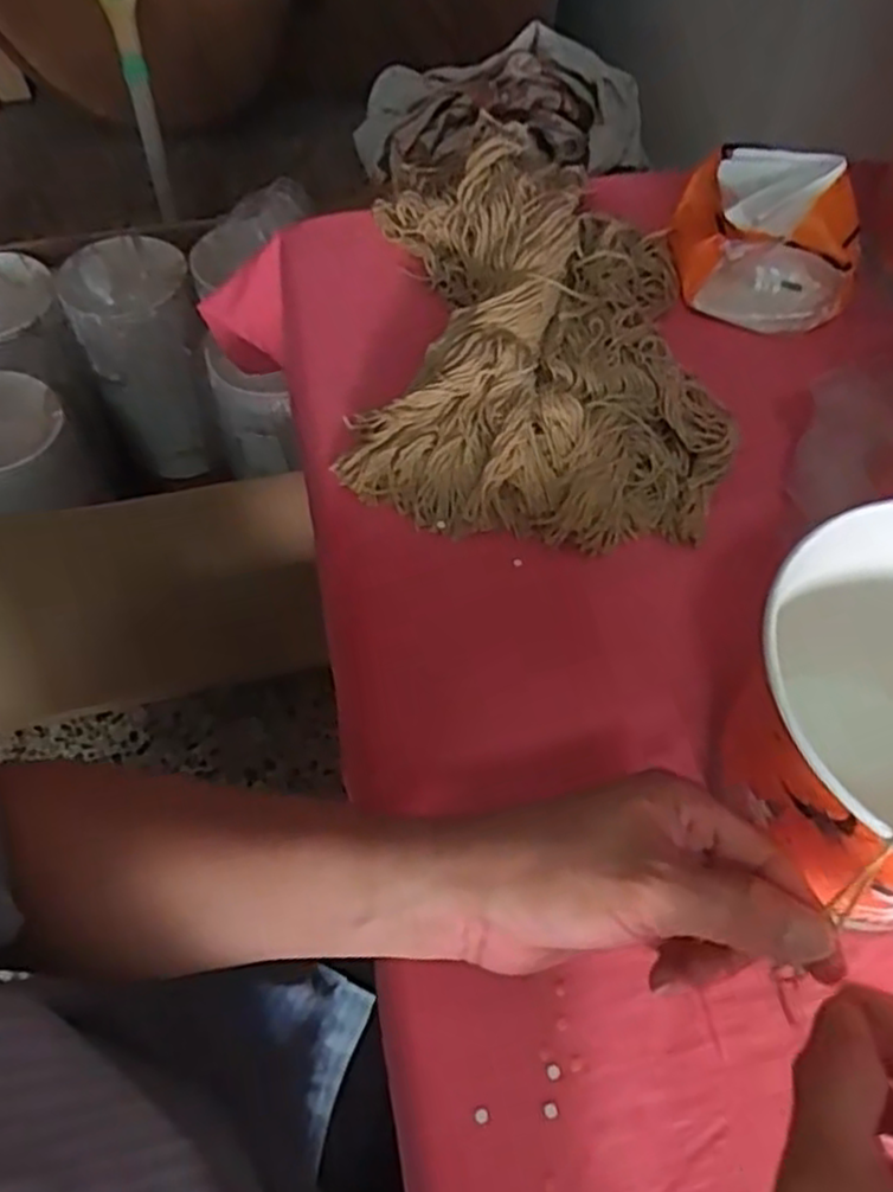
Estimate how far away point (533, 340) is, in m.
0.54
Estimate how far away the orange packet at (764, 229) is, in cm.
60.4
